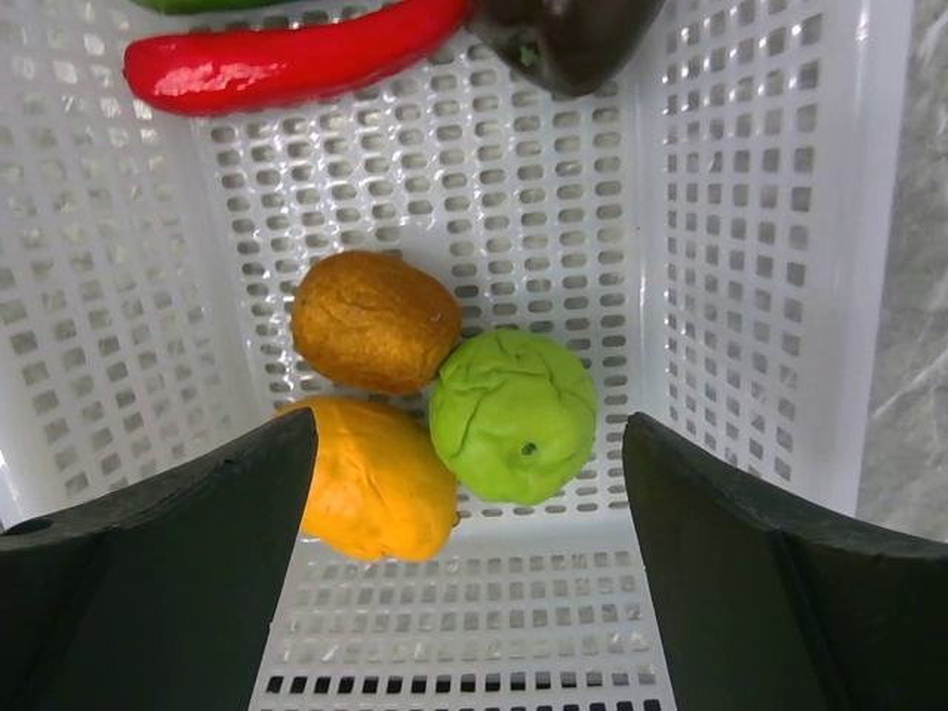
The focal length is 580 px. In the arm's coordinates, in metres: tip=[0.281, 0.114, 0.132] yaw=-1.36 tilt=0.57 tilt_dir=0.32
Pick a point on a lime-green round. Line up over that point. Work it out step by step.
Lime-green round: pixel (511, 415)
Spot straight below the gripper: (488, 337)
Error right in the picture ~ 0.011 m
Error up in the picture ~ -0.021 m
Picture right, in the arm's axes = (cos(yaw), sin(yaw)) = (cos(-1.36), sin(-1.36)) = (0.209, -0.978)
Picture up, in the arm's axes = (-sin(yaw), cos(yaw)) = (0.978, 0.209)
Move = error right * picture right + error up * picture up = 0.011 * (0.209, -0.978) + (-0.021) * (0.978, 0.209) = (-0.018, -0.015) m
Goal = tip + move = (0.281, 0.114) + (-0.018, -0.015) = (0.263, 0.099) m
Distance to move = sqrt((-0.018)**2 + (-0.015)**2) = 0.023 m
Lined up to begin with (within 0.02 m)? 0.023 >= 0.02, so no
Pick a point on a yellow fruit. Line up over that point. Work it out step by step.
Yellow fruit: pixel (382, 492)
Spot straight below the gripper: (488, 337)
Error right in the picture ~ -0.040 m
Error up in the picture ~ -0.059 m
Picture right, in the arm's axes = (cos(yaw), sin(yaw)) = (cos(-1.36), sin(-1.36)) = (0.209, -0.978)
Picture up, in the arm's axes = (-sin(yaw), cos(yaw)) = (0.978, 0.209)
Move = error right * picture right + error up * picture up = -0.040 * (0.209, -0.978) + (-0.059) * (0.978, 0.209) = (-0.066, 0.027) m
Goal = tip + move = (0.281, 0.114) + (-0.066, 0.027) = (0.215, 0.141) m
Distance to move = sqrt((-0.066)**2 + 0.027**2) = 0.071 m
Lined up to begin with (within 0.02 m)? 0.071 >= 0.02, so no
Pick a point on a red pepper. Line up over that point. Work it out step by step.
Red pepper: pixel (248, 70)
Spot straight below the gripper: (488, 337)
Error right in the picture ~ -0.086 m
Error up in the picture ~ 0.096 m
Picture right, in the arm's axes = (cos(yaw), sin(yaw)) = (cos(-1.36), sin(-1.36)) = (0.209, -0.978)
Picture up, in the arm's axes = (-sin(yaw), cos(yaw)) = (0.978, 0.209)
Move = error right * picture right + error up * picture up = -0.086 * (0.209, -0.978) + 0.096 * (0.978, 0.209) = (0.076, 0.104) m
Goal = tip + move = (0.281, 0.114) + (0.076, 0.104) = (0.357, 0.218) m
Distance to move = sqrt(0.076**2 + 0.104**2) = 0.129 m
Lined up to begin with (within 0.02 m)? 0.129 >= 0.02, so no
